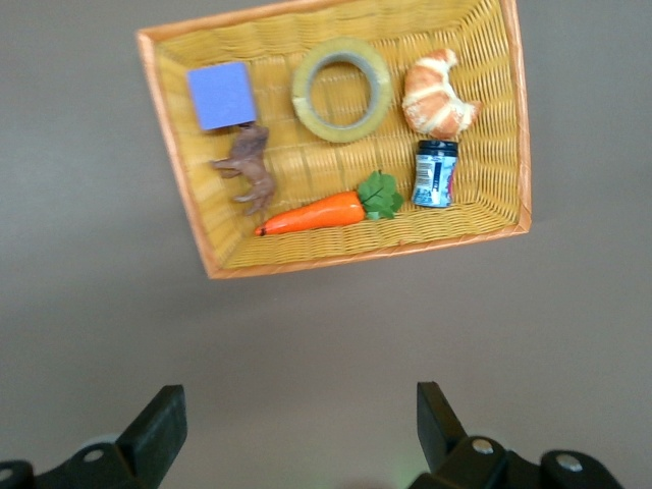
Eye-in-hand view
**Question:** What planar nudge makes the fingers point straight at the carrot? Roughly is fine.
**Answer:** Right by 0.01 m; up by 0.06 m.

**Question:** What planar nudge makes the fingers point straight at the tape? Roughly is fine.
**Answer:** Right by 0.03 m; up by 0.21 m.

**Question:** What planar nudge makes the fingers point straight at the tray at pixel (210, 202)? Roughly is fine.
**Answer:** Left by 0.13 m; up by 0.08 m.

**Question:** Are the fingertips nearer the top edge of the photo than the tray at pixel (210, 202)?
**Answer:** No.

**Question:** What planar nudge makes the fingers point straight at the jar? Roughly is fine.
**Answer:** Right by 0.14 m; up by 0.11 m.

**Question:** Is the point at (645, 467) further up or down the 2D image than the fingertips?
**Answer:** Down.

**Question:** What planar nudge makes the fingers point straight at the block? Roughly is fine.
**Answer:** Left by 0.10 m; up by 0.19 m.

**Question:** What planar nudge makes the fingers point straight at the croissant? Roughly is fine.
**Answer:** Right by 0.14 m; up by 0.19 m.

